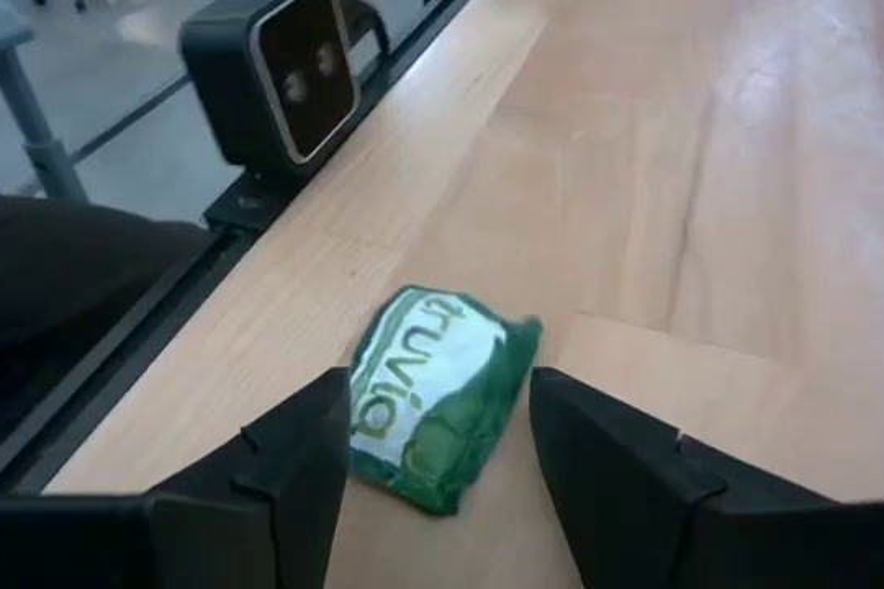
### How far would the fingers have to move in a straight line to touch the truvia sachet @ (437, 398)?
approximately 0.6 centimeters

